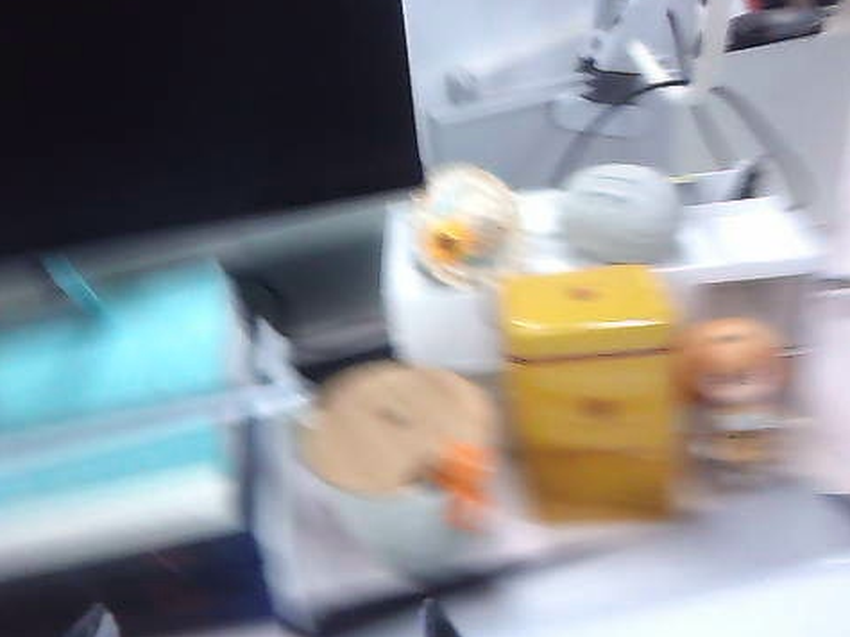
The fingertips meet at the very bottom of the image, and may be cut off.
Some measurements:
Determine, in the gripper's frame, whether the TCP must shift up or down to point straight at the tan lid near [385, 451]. down
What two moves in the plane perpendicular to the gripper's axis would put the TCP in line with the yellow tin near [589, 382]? 125 millimeters right and 172 millimeters down
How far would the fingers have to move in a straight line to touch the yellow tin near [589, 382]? 346 millimeters
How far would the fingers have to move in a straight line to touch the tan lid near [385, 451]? 335 millimeters
